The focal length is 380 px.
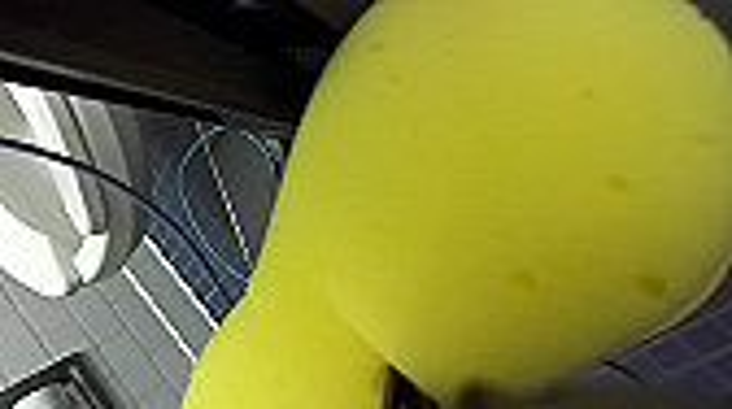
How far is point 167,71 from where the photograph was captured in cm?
10.1

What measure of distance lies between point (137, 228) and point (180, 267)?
557 mm

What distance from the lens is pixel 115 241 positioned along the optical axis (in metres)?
0.495

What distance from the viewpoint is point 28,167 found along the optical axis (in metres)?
0.610

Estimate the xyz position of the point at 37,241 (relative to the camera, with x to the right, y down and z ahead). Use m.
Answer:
(-0.465, 0.049, 0.551)

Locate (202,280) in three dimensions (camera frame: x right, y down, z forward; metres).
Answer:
(-0.398, 0.190, 0.988)

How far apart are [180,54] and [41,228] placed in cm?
62.3

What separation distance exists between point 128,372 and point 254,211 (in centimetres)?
67.3

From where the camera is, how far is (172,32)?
0.103 meters

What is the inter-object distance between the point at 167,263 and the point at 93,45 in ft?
3.607

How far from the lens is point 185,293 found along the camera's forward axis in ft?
3.397

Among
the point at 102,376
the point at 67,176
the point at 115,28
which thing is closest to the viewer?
the point at 115,28

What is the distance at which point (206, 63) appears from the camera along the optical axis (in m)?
0.113

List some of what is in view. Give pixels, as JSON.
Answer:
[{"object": "bright yellow sponge", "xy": [490, 197]}]

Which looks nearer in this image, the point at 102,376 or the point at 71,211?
the point at 71,211

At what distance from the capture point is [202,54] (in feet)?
0.366

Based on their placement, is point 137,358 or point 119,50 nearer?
point 119,50

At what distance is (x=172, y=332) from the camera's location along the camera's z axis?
955 mm
